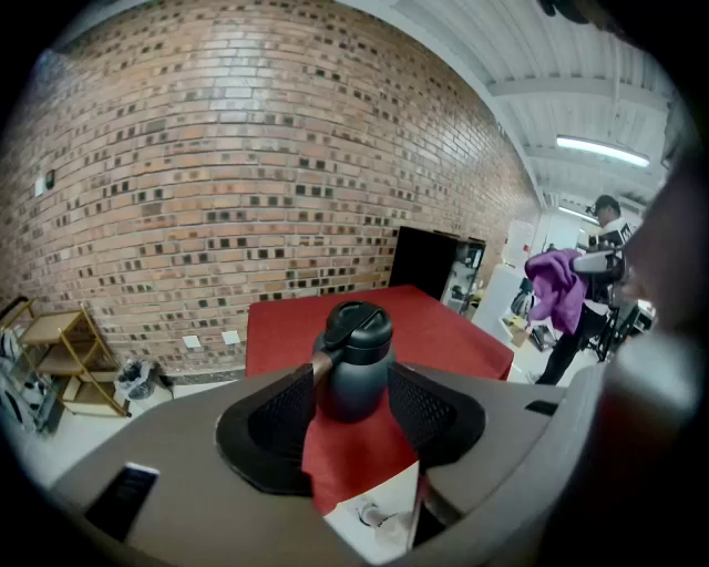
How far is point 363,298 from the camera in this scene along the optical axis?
724 mm

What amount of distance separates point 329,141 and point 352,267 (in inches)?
27.06

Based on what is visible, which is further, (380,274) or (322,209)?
(380,274)

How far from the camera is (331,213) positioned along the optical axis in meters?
0.81

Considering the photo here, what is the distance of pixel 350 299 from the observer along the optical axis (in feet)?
2.29

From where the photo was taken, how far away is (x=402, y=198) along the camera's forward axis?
0.96 metres

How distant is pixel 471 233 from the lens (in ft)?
4.90

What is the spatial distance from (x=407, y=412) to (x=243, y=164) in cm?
86.4

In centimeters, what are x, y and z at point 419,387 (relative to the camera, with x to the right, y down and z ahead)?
(3.2, 5.1, 6.5)

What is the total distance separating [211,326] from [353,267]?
893 mm

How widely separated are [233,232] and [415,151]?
1.13 meters

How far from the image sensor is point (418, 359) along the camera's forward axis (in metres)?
0.42

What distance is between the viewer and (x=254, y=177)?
59.3 cm

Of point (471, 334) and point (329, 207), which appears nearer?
point (471, 334)

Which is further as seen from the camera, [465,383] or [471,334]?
[471,334]

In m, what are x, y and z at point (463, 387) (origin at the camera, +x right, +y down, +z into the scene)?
(0.047, 0.045, 0.053)

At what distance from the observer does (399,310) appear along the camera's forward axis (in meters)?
0.66
